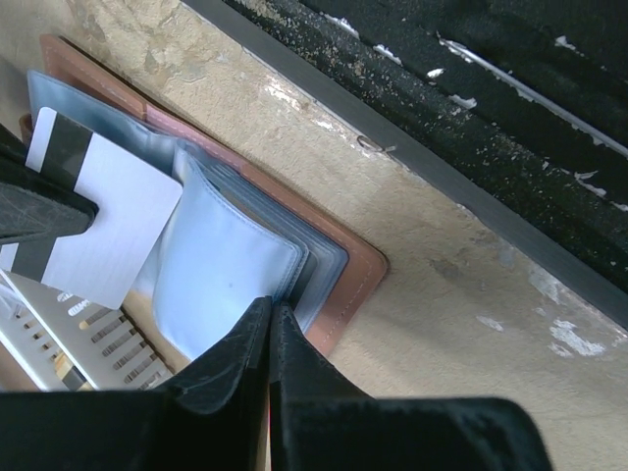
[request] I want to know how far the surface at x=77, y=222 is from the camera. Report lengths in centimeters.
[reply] 15.6
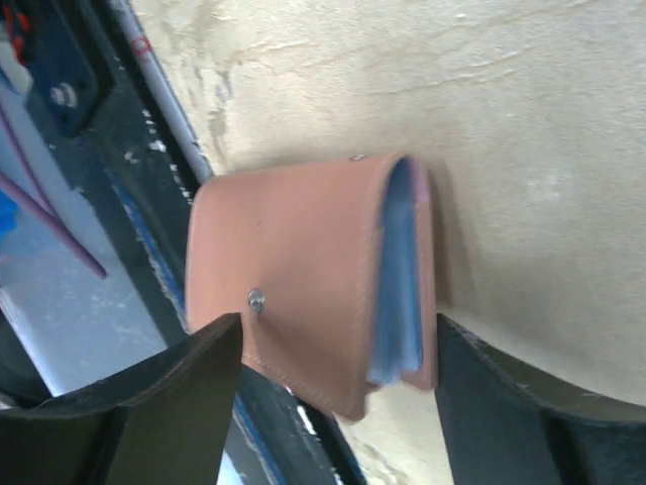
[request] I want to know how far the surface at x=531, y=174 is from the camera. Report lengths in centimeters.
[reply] 12.0
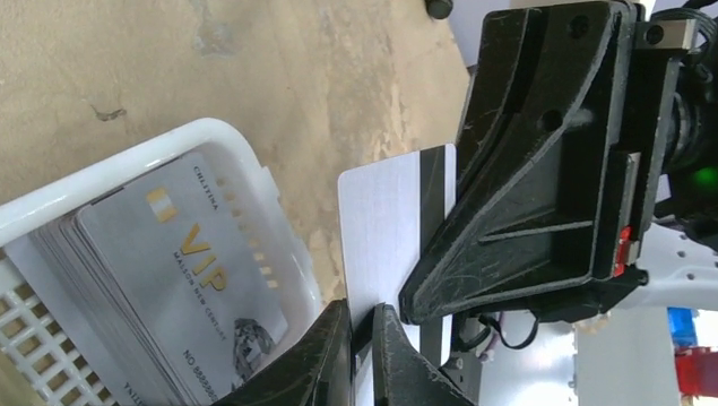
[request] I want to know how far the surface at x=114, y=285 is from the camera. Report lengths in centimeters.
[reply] 15.5
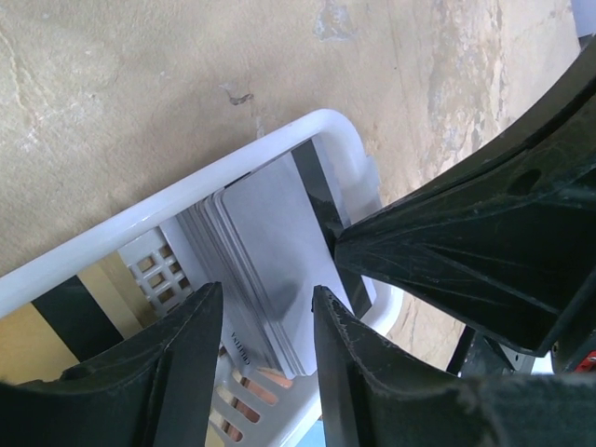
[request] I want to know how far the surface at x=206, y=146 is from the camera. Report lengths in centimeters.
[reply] 16.8
